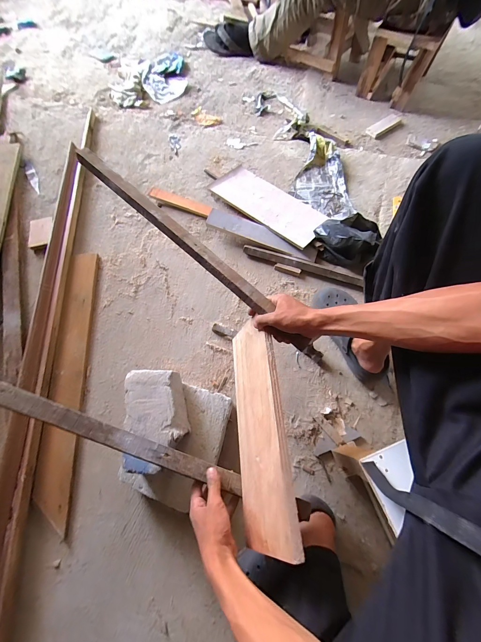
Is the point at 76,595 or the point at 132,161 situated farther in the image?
the point at 132,161

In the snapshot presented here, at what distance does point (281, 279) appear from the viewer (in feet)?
2.704

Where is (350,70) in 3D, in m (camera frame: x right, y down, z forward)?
(0.528, -1.198, 1.291)

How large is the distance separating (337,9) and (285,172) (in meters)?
0.696

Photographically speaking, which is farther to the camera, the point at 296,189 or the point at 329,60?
the point at 329,60

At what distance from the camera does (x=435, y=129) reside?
3.637ft

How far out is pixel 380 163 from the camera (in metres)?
1.005

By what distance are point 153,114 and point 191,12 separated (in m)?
0.779

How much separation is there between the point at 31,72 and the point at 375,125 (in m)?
1.569

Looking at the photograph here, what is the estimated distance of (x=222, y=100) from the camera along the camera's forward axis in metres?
1.180

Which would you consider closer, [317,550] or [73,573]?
[317,550]

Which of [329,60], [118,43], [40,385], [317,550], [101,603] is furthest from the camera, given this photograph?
[118,43]

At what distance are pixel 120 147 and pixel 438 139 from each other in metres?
1.260

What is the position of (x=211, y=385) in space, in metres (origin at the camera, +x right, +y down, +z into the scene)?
(-0.077, 0.172, 0.719)

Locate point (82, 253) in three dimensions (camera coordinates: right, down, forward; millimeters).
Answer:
(-515, -219, 880)

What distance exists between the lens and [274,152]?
1.006 metres

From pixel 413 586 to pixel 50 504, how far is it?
2.351 feet

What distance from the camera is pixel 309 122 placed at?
110.6 centimetres

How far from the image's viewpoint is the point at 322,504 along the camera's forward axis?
57.5 centimetres

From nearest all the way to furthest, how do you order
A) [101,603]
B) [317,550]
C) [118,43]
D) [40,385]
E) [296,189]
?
[317,550] → [101,603] → [40,385] → [296,189] → [118,43]

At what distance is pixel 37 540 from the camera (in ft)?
1.953

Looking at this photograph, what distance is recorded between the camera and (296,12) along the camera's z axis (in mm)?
1029

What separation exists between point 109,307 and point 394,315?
0.746 meters
